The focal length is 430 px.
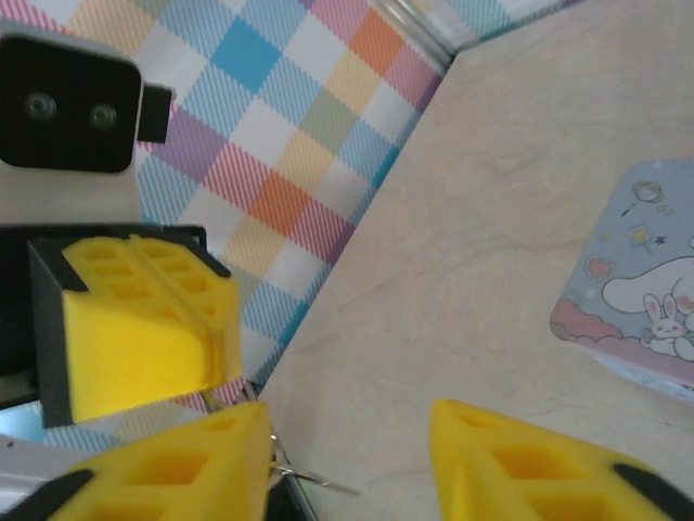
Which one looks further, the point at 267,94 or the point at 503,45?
the point at 267,94

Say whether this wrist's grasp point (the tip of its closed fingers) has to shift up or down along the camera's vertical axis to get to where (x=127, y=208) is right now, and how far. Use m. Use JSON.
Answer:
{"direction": "up", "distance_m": 0.056}

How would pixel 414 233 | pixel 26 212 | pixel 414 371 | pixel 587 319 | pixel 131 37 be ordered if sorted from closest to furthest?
pixel 26 212 → pixel 587 319 → pixel 414 371 → pixel 414 233 → pixel 131 37

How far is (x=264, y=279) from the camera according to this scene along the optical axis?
76.5cm

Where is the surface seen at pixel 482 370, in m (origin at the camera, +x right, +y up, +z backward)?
(0.127, -0.099, -0.386)

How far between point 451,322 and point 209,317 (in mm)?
368

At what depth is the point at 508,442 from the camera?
71 mm

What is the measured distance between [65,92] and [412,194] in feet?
1.796

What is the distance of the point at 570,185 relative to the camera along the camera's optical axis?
0.410 metres

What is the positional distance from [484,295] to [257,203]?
44.6cm

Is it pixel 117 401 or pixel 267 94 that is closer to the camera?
pixel 117 401

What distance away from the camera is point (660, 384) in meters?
0.245

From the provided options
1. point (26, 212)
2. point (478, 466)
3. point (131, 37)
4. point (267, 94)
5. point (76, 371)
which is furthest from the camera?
point (267, 94)

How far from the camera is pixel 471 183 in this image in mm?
538

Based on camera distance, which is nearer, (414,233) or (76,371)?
(76,371)

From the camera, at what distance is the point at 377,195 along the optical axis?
73.7cm

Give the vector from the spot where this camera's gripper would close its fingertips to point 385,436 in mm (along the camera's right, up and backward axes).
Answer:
(44, -145, -346)

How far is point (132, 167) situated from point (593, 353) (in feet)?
0.842

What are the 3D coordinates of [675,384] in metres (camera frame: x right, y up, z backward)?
(0.168, -0.062, -0.213)

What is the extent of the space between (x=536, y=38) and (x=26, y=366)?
67.7 centimetres

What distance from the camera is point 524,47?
0.599 meters

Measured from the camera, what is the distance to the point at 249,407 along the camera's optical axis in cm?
8.6

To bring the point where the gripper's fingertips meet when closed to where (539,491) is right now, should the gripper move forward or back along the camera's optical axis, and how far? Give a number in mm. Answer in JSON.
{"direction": "back", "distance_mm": 34}

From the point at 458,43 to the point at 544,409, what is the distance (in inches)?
27.90

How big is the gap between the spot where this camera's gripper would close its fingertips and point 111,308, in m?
0.064

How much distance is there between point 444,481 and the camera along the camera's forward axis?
81 millimetres

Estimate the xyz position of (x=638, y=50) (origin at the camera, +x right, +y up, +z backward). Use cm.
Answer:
(30.0, 21.4, -42.7)
